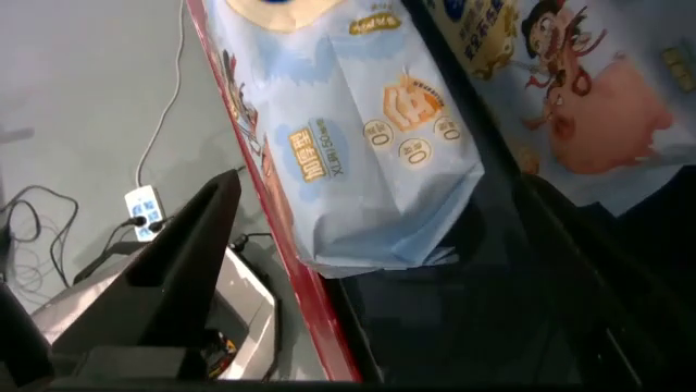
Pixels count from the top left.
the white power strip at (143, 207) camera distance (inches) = 45.7
